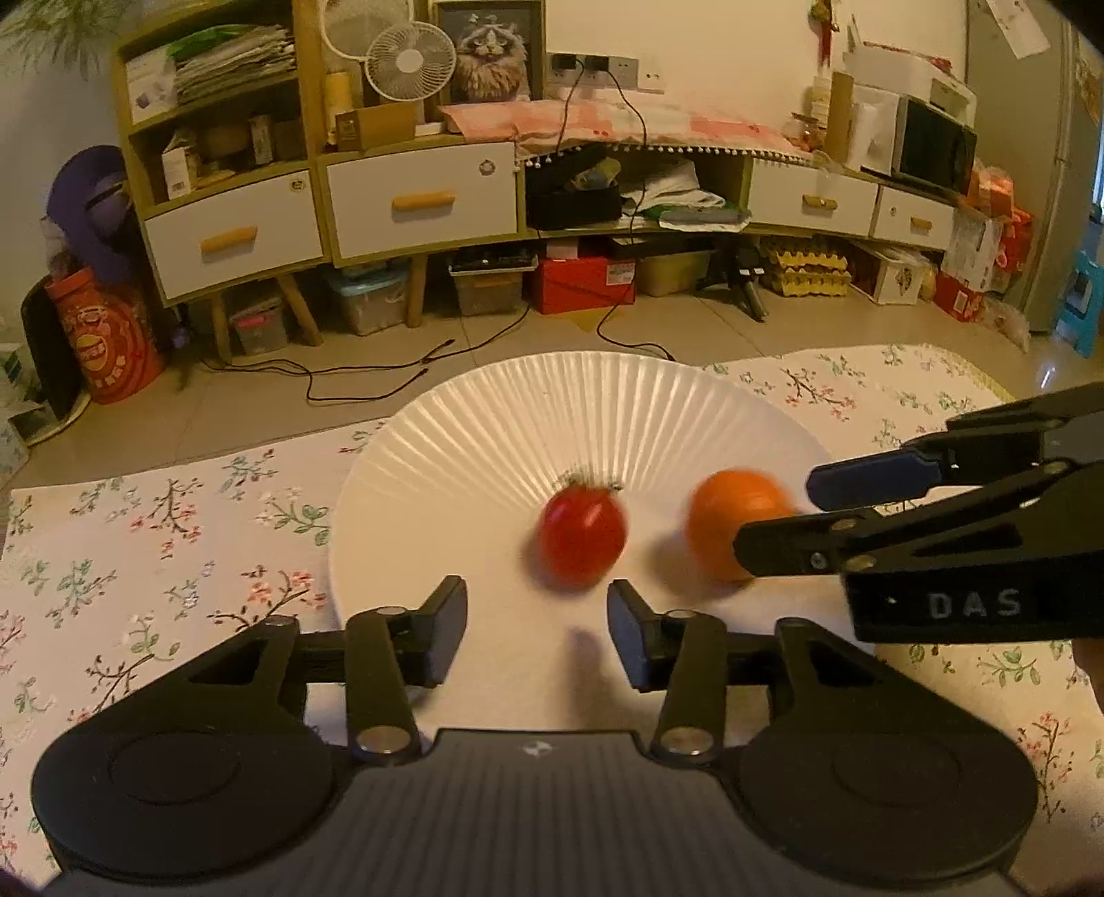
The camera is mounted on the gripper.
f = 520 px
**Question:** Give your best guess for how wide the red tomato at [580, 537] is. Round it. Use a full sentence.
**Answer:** The real width of the red tomato at [580, 537] is roughly 3 cm.

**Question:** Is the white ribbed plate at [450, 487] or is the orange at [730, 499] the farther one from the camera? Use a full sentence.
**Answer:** Checking the white ribbed plate at [450, 487] against the orange at [730, 499], the farther from the camera turns out to be the white ribbed plate.

